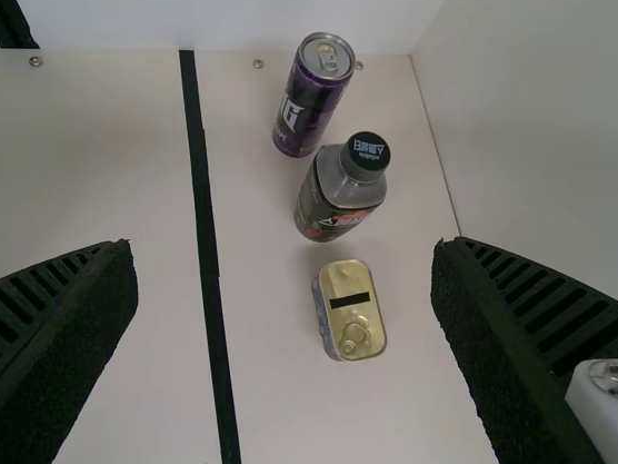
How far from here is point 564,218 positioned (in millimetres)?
402

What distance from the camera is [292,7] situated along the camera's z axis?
20.05 inches

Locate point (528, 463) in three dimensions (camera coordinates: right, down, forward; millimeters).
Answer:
(34, 35, 67)

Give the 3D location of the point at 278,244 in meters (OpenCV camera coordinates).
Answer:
(-0.034, 0.014, 0.493)

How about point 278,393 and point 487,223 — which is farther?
point 487,223

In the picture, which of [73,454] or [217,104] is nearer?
[73,454]

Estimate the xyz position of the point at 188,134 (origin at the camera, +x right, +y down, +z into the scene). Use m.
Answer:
(-0.141, -0.115, 0.510)

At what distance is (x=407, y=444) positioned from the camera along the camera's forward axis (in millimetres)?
455

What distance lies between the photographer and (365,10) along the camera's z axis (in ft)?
1.752

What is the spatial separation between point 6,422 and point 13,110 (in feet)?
1.704

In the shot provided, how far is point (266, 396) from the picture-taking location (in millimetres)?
439

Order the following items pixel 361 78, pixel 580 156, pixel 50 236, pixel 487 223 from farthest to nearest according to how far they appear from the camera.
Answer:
pixel 361 78 > pixel 487 223 > pixel 50 236 > pixel 580 156

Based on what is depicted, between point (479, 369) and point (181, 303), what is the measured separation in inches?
15.80

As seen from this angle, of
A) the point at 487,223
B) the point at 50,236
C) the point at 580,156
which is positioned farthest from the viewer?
the point at 487,223

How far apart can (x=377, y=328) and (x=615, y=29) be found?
12.87 inches

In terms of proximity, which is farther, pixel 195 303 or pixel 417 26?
pixel 417 26

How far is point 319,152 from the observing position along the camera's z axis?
404mm

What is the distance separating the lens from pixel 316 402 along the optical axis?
17.64 inches

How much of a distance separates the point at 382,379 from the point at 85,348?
0.424 metres

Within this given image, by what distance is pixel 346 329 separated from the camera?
43.4 centimetres

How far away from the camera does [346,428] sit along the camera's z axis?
44.7 cm

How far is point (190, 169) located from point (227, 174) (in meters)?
0.041

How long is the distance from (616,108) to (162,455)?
490 mm
